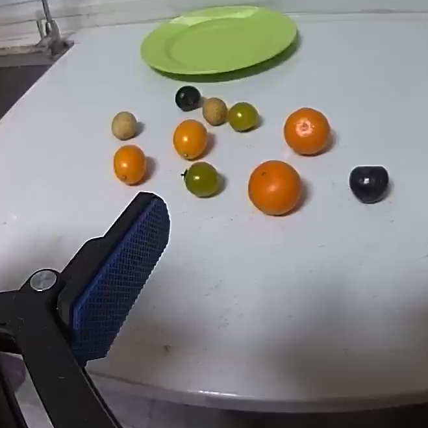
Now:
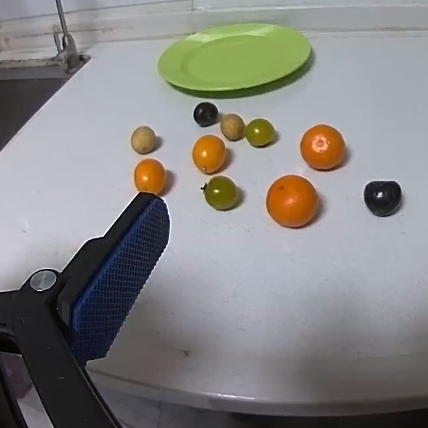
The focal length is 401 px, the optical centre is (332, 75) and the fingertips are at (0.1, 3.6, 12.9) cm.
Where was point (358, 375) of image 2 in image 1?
[347, 371]
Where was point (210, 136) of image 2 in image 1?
[191, 121]
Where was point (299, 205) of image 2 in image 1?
[282, 191]
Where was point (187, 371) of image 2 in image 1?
[170, 368]
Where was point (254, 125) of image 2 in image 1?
[237, 108]
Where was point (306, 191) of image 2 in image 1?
[289, 177]
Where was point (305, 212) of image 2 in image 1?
[289, 199]
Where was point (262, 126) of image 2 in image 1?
[245, 110]
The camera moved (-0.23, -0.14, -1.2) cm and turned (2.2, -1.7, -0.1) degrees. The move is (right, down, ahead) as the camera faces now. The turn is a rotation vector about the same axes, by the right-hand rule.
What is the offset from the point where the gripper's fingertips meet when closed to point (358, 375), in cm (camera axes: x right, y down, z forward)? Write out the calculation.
Same point in image 1: (347, 371)
Lens distortion: too large to triangulate
Depth ~ 18.7 cm
Right of the camera ~ 1.5 cm
Down from the camera ~ 17.6 cm
Offset = (right, down, depth) - fingertips = (1.5, 17.6, 18.7) - (0.1, 3.6, 12.9) = (1.4, 14.0, 5.8) cm
Between the fingers? no
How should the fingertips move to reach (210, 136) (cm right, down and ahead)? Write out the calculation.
Same point in image 1: (191, 121)
Lens distortion: small
With the camera's turn undone = (191, 121) rotated by (-2.2, 1.7, 0.1) degrees = (203, 136)
Parallax in x = 203 - 210 = -7 px, too small to triangulate
Depth ~ 35.9 cm
Right of the camera ~ -11.5 cm
Down from the camera ~ 5.7 cm
Offset = (right, down, depth) - fingertips = (-11.5, 5.7, 35.9) - (0.1, 3.6, 12.9) = (-11.6, 2.1, 23.0) cm
Between the fingers? no
